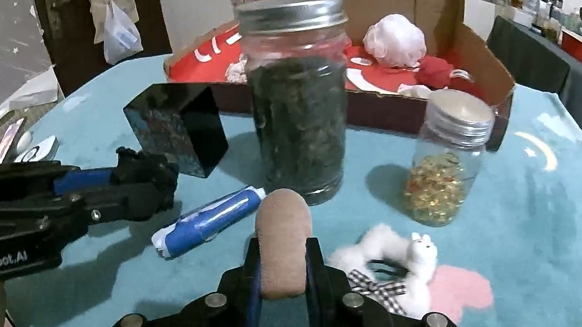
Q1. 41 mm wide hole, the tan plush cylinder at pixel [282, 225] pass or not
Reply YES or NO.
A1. YES

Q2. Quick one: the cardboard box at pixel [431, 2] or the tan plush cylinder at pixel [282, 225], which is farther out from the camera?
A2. the cardboard box

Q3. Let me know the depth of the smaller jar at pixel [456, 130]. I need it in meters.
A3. 0.117 m

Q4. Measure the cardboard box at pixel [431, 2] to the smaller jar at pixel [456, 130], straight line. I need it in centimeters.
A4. 35.2 cm

